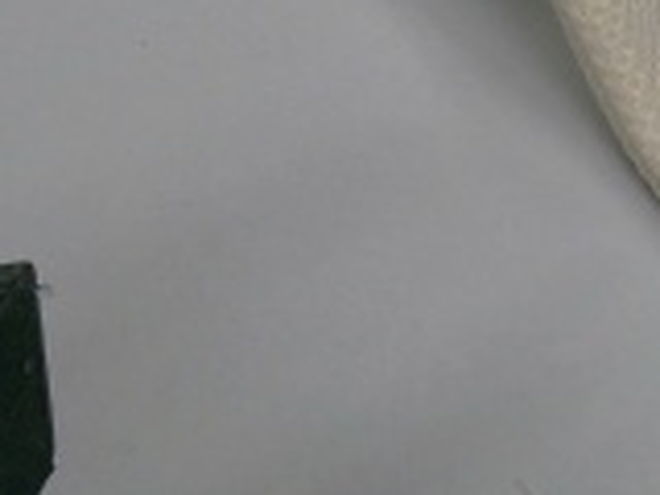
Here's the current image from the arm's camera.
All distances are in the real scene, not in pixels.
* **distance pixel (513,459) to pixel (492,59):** 4.2 inches
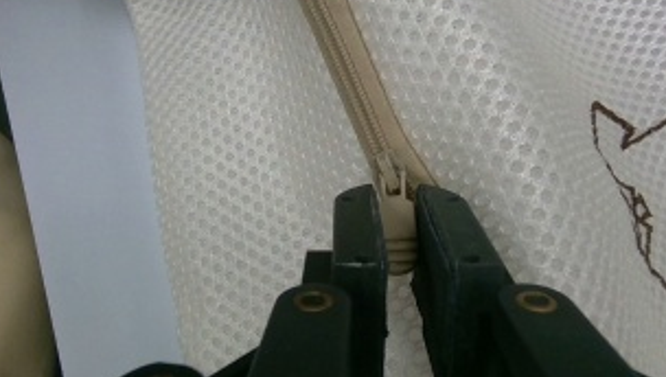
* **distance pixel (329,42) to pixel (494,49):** 1.6 inches
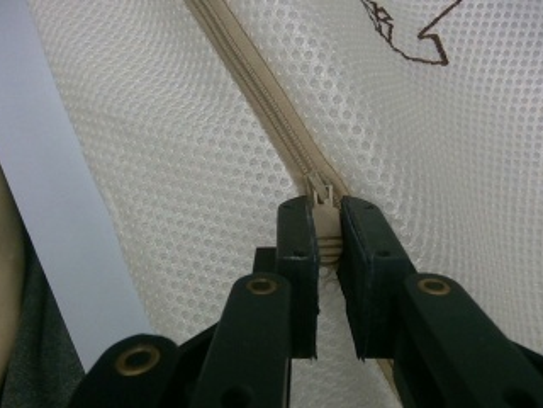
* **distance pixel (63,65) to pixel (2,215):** 4.4 inches
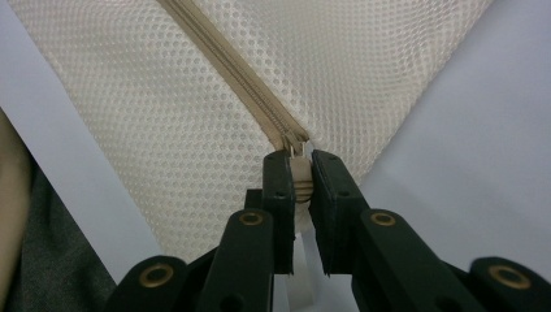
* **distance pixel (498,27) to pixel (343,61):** 4.0 inches
